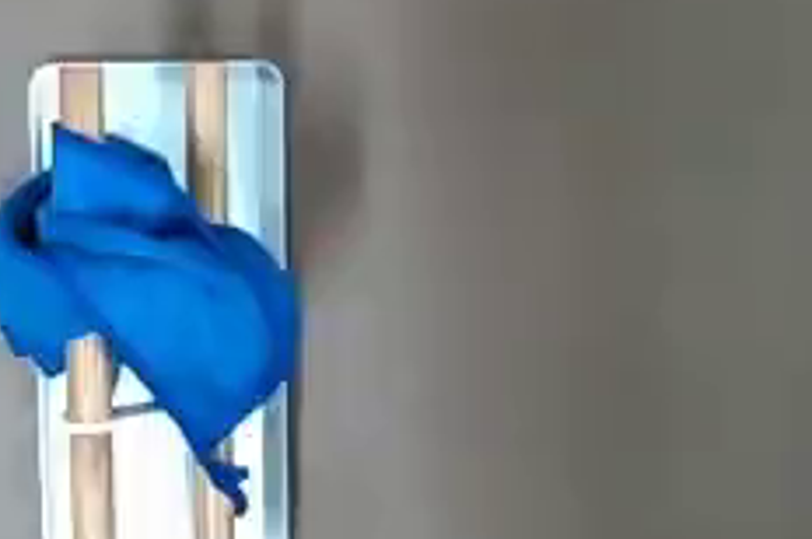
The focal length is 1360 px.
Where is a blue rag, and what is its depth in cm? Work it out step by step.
Location: (96, 250)
Opposite edges: (9, 197), (276, 391)
Size in the image = √((276 − 9)² + (391 − 197)²) = 330 px
Physical size ≈ 11.1 cm
Distance = focal length × physical size ÷ size in the image = 1360 × 11.1 ÷ 330 = 45.7 cm
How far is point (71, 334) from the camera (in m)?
0.447
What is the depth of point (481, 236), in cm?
58.5
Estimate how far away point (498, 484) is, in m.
0.595
